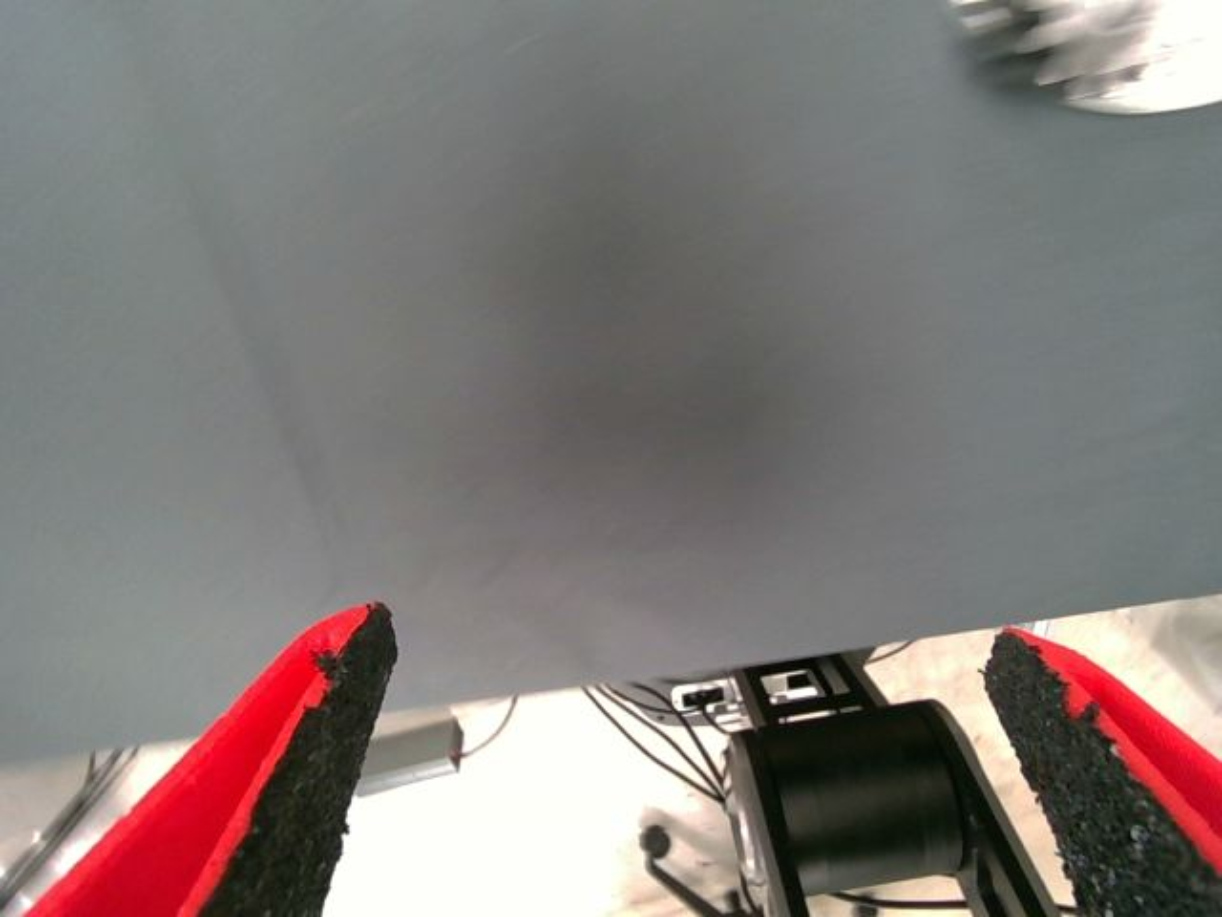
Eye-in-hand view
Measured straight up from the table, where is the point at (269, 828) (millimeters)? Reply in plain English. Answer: Its height is 156 millimeters.
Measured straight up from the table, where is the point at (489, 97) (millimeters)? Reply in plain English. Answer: It's 0 millimeters up.
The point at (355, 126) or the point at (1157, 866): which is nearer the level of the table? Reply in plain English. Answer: It's the point at (355, 126).
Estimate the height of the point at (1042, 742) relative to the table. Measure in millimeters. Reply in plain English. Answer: Its height is 146 millimeters.
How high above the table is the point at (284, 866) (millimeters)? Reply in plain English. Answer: It's 156 millimeters up.
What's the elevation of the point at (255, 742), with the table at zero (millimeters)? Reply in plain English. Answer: Its height is 149 millimeters.
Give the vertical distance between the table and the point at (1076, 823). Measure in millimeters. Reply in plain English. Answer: Its height is 154 millimeters.
